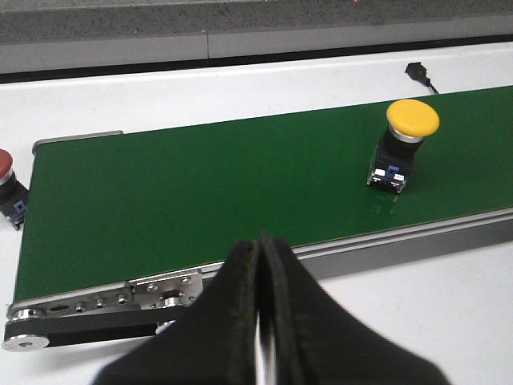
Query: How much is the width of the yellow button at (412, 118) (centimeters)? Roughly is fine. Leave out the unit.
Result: 4
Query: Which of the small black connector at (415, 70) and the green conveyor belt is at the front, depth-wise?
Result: green conveyor belt
